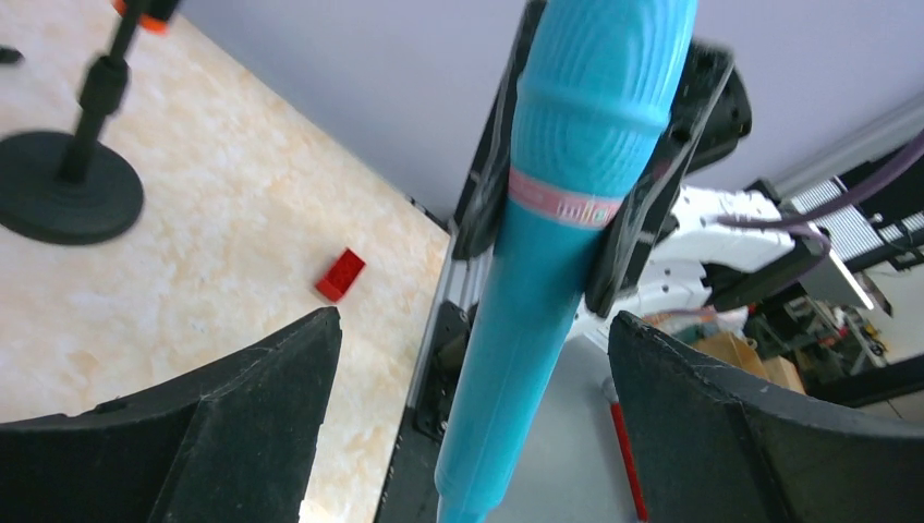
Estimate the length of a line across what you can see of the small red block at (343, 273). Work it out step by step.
Real size ≈ 6.2 cm
Edge pixels: (324, 296), (358, 257)
Size in pixels = √((358 − 324)² + (296 − 257)²) = 52 px
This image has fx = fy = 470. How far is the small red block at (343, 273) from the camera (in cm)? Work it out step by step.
Depth = focal length × real size ÷ size in pixels = 470 × 6.2 ÷ 52 = 56.0 cm
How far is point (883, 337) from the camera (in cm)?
399.3
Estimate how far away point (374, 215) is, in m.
0.67
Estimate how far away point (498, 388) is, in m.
0.17
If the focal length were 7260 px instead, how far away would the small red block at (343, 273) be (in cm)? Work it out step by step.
Depth = focal length × real size ÷ size in pixels = 7260 × 6.2 ÷ 52 = 865.6 cm
